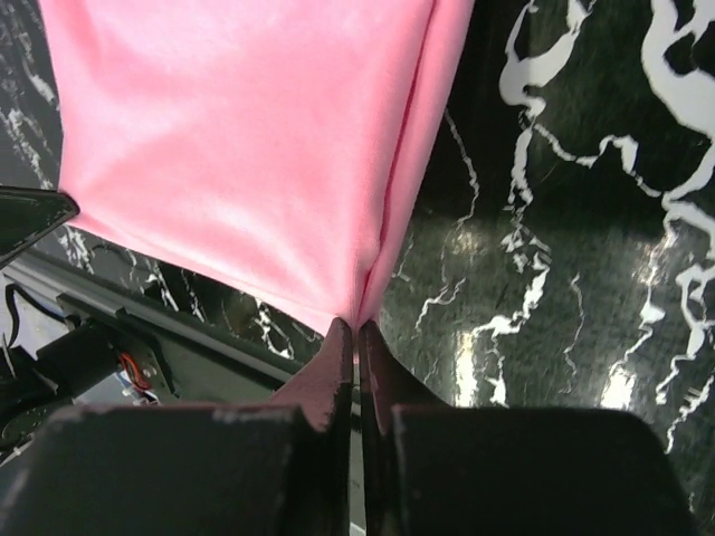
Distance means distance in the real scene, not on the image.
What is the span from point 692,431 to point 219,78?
0.785 feet

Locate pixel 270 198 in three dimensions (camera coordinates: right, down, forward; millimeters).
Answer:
(-40, -33, 194)

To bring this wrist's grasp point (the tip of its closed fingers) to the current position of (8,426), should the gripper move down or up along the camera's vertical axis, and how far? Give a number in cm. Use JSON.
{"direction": "down", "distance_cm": 11.3}

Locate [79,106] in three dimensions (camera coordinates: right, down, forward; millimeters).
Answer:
(-155, -92, 238)

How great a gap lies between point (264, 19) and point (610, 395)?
8.06 inches

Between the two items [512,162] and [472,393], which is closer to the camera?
[512,162]

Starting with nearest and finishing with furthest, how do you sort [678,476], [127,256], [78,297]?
[678,476] < [127,256] < [78,297]

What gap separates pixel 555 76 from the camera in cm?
13.5

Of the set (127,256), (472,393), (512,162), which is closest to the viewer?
(512,162)

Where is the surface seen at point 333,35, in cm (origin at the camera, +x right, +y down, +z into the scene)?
(-1.0, -8.6, 15.8)

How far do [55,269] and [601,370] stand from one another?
557mm

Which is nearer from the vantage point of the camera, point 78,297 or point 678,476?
point 678,476

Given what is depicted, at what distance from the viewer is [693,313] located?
0.14 m

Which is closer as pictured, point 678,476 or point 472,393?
point 678,476

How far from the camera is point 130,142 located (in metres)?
0.23

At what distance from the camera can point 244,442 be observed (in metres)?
0.03

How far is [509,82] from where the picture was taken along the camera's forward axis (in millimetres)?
143

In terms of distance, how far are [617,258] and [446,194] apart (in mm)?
66

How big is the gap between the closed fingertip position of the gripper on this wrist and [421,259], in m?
0.06

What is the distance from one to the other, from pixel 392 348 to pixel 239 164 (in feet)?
0.40

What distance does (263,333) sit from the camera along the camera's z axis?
0.31 m

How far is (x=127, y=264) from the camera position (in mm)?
381

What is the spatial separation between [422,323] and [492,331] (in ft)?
0.12

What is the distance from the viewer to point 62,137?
0.34 metres

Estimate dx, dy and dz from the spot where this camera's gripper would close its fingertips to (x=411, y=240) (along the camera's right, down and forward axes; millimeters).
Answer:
(24, -34, 47)

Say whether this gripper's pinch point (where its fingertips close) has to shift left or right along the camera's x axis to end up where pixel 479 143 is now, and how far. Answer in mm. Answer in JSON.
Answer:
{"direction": "right", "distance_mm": 44}

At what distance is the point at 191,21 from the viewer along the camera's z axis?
187mm
